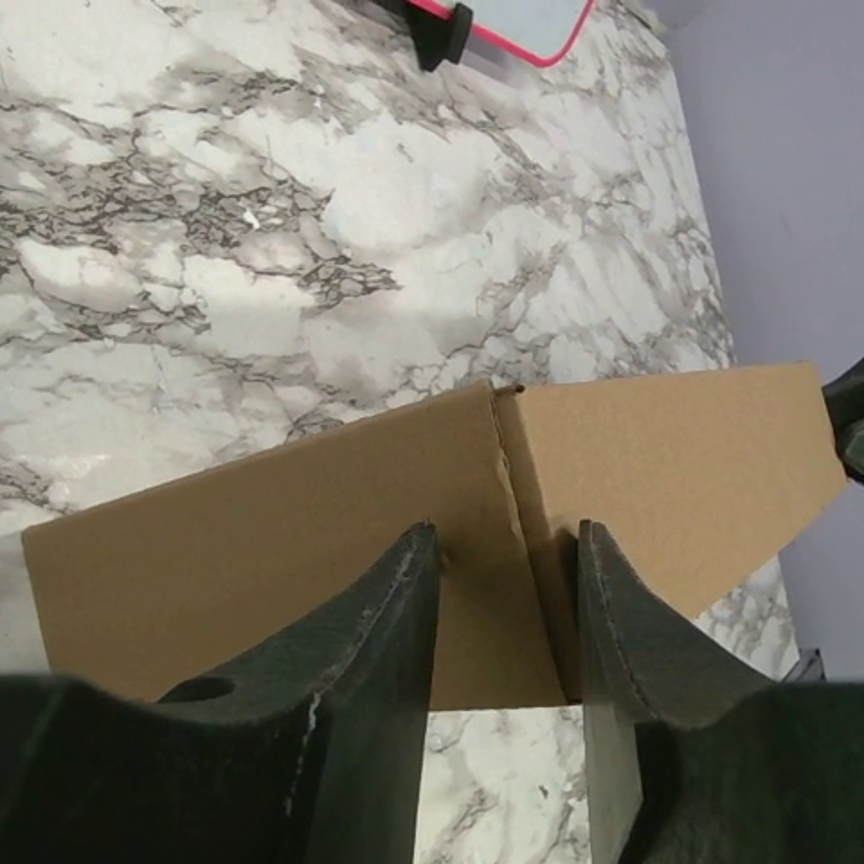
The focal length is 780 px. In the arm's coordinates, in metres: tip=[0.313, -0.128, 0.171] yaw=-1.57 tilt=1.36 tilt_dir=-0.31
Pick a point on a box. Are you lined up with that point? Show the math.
Box: pixel (180, 571)
Where the gripper would land, going straight down: (502, 539)
Offset right in the image ≈ -0.014 m
Offset up in the image ≈ 0.000 m
Image right, in the arm's axes = (cos(yaw), sin(yaw)) = (cos(-1.57), sin(-1.57)) = (0.001, -1.000)
Image up, in the arm's axes = (-sin(yaw), cos(yaw)) = (1.000, 0.001)
Move = offset right × image right + offset up × image up = -0.014 × (0.001, -1.000) + 0.000 × (1.000, 0.001) = (0.000, 0.014) m
New position = tip + move = (0.313, -0.128) + (0.000, 0.014) = (0.313, -0.114) m
Length of the move = √(0.000² + 0.014²) = 0.014 m
Lined up (within 0.02 m)? 0.014 < 0.02, so yes
